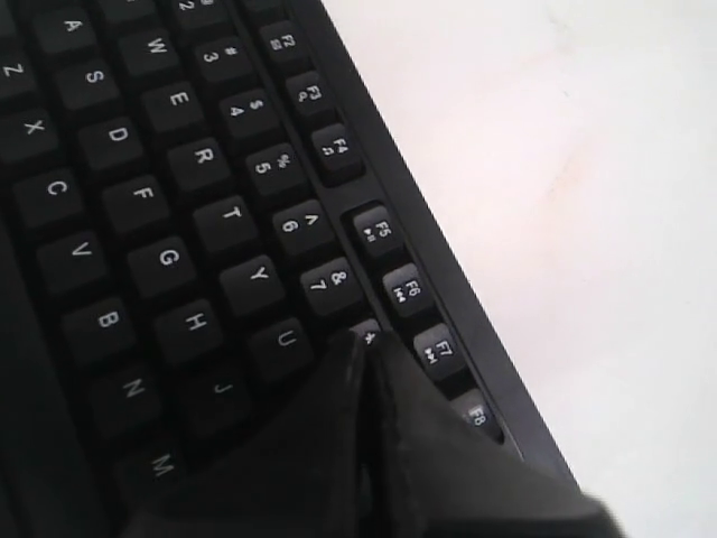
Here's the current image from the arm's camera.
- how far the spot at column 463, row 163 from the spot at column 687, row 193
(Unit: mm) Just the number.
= 91
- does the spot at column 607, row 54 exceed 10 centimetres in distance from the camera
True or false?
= True
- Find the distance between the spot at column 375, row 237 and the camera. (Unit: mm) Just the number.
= 155
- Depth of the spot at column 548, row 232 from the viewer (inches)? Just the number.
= 7.8
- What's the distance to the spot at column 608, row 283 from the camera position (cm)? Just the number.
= 19.6
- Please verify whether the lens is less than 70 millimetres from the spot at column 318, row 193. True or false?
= False
